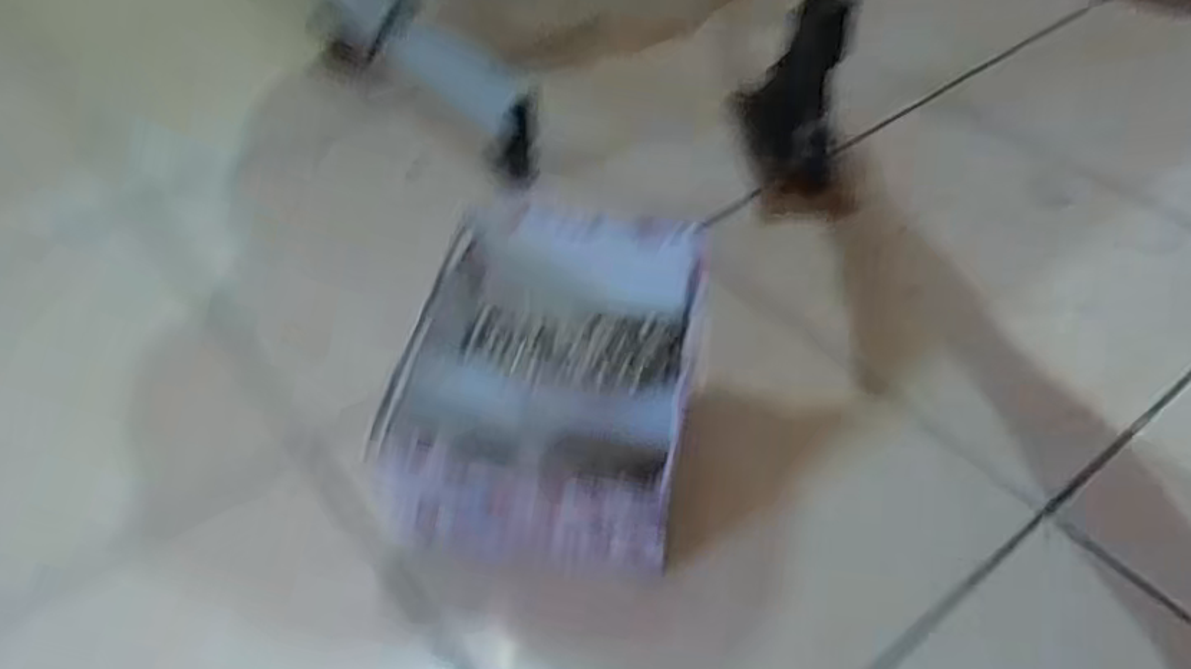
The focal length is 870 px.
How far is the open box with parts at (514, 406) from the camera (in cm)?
67.2
